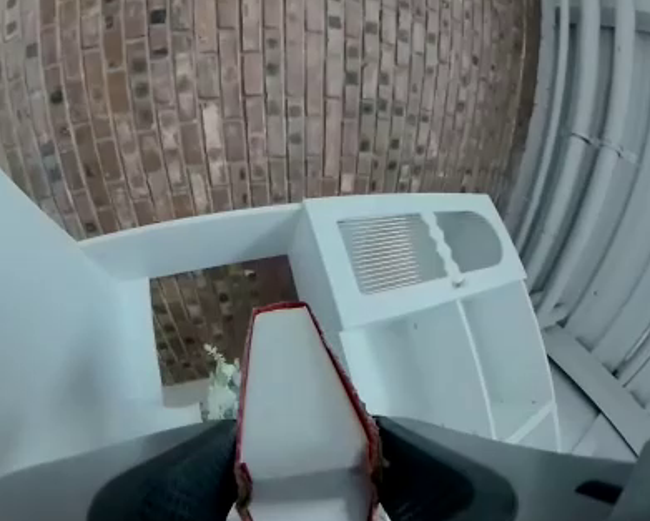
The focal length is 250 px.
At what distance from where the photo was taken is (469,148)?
104.9 cm

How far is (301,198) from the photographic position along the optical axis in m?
0.863

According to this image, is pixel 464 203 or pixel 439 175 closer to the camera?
pixel 464 203

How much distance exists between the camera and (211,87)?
1.961ft

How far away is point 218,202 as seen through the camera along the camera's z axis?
75.0 centimetres

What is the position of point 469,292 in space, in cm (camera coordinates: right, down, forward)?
(37.5, 7.3, 60.5)

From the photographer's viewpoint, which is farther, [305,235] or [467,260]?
[467,260]

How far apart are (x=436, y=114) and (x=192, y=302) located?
3.876 feet

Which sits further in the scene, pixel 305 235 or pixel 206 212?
pixel 206 212

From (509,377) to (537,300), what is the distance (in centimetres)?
92.4

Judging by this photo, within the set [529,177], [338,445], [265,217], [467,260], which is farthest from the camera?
[529,177]

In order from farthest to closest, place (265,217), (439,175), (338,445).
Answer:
1. (439,175)
2. (265,217)
3. (338,445)

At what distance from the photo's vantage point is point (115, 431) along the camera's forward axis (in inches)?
13.45

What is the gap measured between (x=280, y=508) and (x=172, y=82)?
0.844m

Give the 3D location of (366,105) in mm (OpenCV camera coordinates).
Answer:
(142, -519, 793)

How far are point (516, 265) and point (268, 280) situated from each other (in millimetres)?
867

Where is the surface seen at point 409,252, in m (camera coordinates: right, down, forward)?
(0.210, -0.023, 0.615)

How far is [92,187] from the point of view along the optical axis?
1.846 ft

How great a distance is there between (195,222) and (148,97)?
41.5 centimetres

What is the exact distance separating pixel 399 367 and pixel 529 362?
0.451m

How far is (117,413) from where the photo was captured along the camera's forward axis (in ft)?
1.196

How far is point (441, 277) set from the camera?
607mm

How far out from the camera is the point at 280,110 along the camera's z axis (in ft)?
2.303
